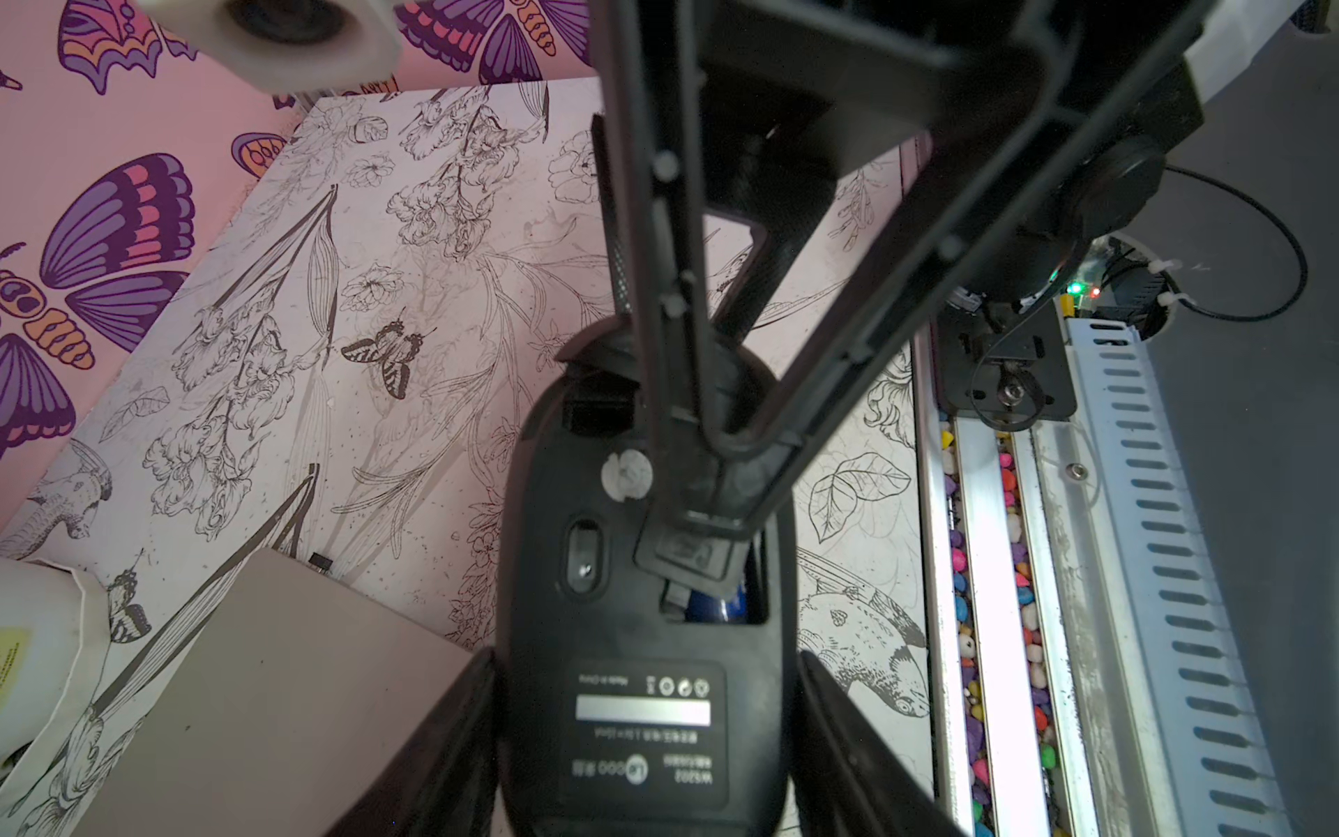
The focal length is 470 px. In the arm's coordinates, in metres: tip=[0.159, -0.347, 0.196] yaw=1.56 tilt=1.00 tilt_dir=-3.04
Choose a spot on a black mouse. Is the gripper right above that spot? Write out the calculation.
Black mouse: pixel (645, 733)
Spot straight below the gripper: (648, 676)
Gap right in the picture ≈ 0.002 m
Gap up in the picture ≈ -0.009 m
Picture right, in the arm's axes = (cos(yaw), sin(yaw)) = (cos(1.56), sin(1.56)) = (0.011, 1.000)
Picture up, in the arm's axes = (-sin(yaw), cos(yaw)) = (-1.000, 0.011)
Move = gap right × picture right + gap up × picture up = 0.002 × (0.011, 1.000) + (-0.009) × (-1.000, 0.011) = (0.009, 0.002) m
Goal = tip + move = (0.159, -0.347) + (0.009, 0.002) = (0.168, -0.345) m
Length of the move = √(0.009² + 0.002²) = 0.009 m
Lined up (within 0.02 m)? 0.009 < 0.02, so yes
